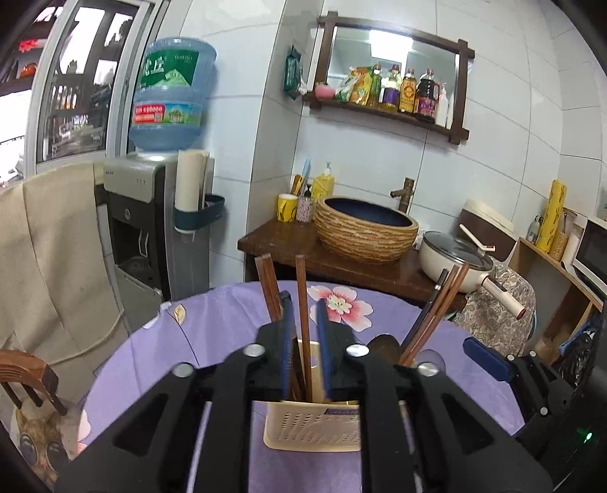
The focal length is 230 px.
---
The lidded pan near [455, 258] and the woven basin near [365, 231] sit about 293 mm from each other.
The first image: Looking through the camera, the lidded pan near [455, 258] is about 592 mm away.
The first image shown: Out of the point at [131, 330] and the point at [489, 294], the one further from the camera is the point at [131, 330].
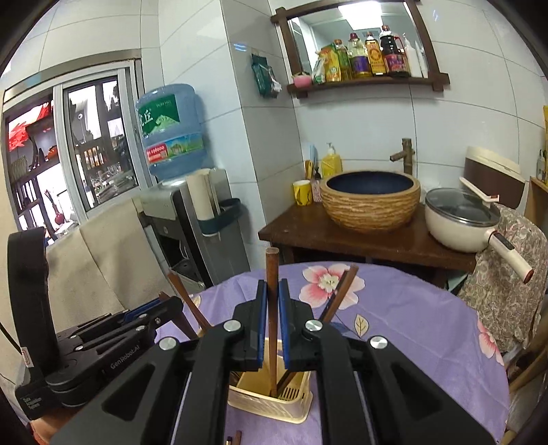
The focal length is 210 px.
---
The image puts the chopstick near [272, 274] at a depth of 121 mm.
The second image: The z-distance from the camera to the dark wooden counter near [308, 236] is 728 mm.
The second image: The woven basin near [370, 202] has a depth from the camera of 562 mm.
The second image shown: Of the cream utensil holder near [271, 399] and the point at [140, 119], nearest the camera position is the cream utensil holder near [271, 399].
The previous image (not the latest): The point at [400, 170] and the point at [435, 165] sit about 174 mm from each other.
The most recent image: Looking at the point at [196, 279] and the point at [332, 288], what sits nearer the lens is the point at [332, 288].
